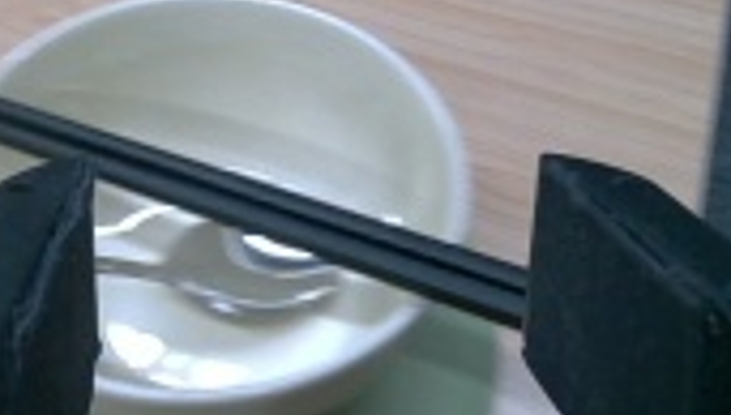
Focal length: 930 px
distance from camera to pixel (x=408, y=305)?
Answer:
19.9 cm.
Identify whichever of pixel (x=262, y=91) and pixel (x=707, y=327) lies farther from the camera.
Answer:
Pixel (x=262, y=91).
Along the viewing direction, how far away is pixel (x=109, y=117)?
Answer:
25.2 cm.
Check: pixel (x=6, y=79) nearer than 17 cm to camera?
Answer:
No.
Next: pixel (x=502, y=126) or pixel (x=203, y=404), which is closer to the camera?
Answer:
Pixel (x=203, y=404).
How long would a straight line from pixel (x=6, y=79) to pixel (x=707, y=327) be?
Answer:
19.4 cm.
